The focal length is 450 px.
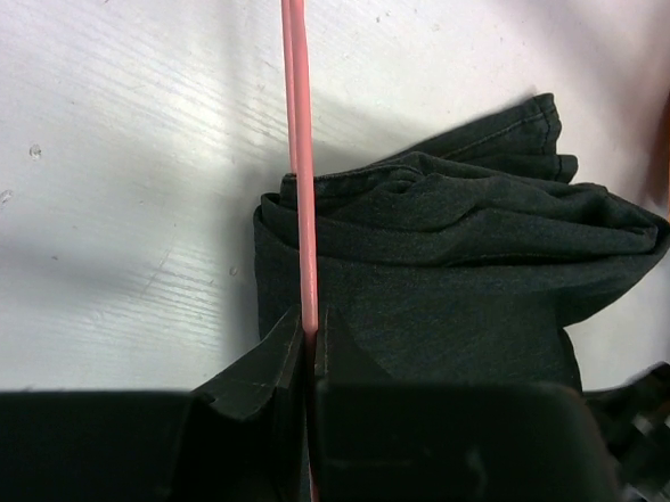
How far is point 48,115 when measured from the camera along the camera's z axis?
0.508ft

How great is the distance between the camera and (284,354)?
9.9 cm

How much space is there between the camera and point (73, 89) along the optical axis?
15.7cm

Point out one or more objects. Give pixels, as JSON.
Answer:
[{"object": "pink wire", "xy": [296, 157]}]

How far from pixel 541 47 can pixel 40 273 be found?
1.016ft

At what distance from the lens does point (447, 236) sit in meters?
0.232

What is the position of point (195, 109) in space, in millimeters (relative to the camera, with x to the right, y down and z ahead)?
(-57, -57, 181)

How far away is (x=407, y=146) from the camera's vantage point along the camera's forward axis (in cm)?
24.6

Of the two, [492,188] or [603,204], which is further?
[603,204]

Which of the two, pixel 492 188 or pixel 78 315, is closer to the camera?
pixel 78 315

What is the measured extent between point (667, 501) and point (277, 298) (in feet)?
0.890

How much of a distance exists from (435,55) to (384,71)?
0.037 m

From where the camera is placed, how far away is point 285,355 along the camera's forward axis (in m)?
0.099

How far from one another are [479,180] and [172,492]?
9.02 inches

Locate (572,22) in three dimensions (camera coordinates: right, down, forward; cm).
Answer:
(16.0, -15.4, 30.3)

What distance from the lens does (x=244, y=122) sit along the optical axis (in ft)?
0.634

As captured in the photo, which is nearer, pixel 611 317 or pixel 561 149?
pixel 561 149

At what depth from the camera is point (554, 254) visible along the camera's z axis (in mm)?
272
